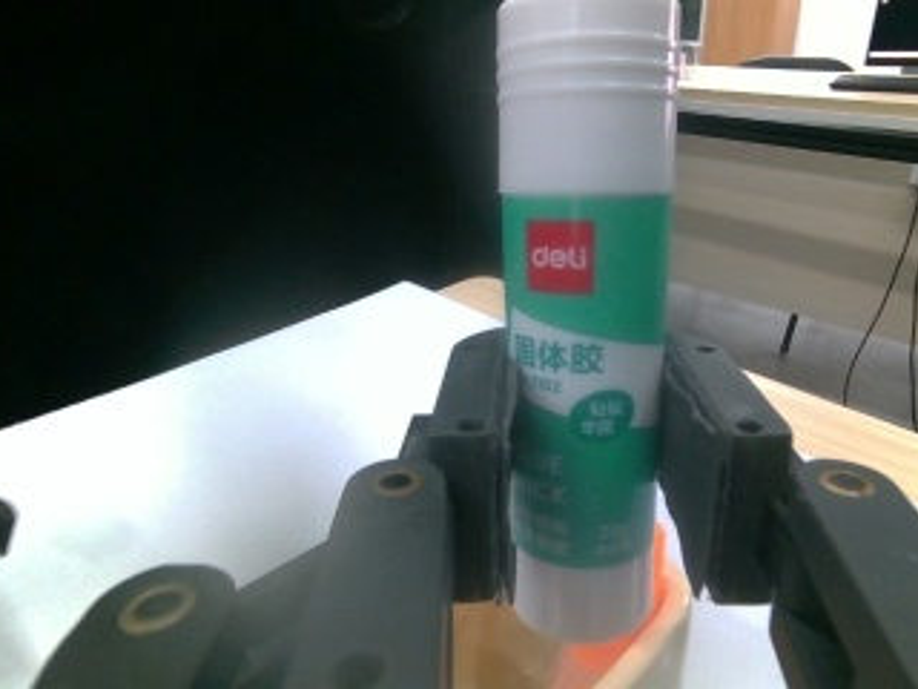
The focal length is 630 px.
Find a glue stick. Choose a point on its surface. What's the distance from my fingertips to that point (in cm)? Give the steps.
Where the fingertips would meet: pixel (576, 380), depth ≈ 11.2 cm
Glue stick: pixel (583, 50), depth ≈ 7.8 cm
Ahead = object depth - fingertip depth = 7.8 - 11.2 = -3.4 cm
Right of the fingertips ≈ -0.2 cm
Down from the fingertips ≈ -4.3 cm
Distance = √(ahead² + right² + down²) = √((-3.4)² + (-0.2)² + (-4.3)²) = 5.5 cm
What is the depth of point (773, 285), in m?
1.493
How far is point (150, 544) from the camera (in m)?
0.330
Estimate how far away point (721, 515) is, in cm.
7.4
